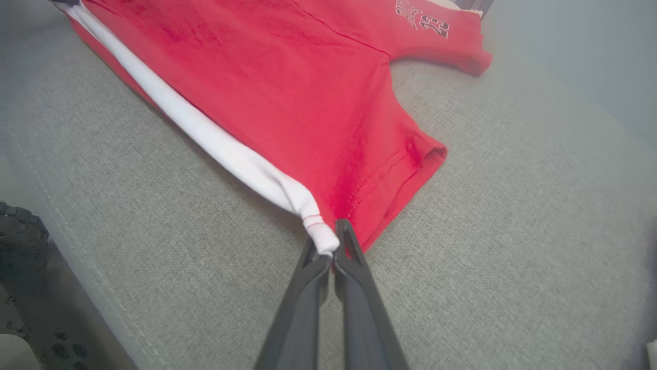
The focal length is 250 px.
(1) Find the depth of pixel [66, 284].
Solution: 5.4 inches
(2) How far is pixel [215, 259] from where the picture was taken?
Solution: 5.5 inches
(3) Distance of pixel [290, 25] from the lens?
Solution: 7.5 inches
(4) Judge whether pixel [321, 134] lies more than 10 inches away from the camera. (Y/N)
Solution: N
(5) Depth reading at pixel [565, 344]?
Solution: 5.3 inches
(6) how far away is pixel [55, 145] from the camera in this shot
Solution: 6.3 inches
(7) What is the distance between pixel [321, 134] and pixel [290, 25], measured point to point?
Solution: 3.9 inches
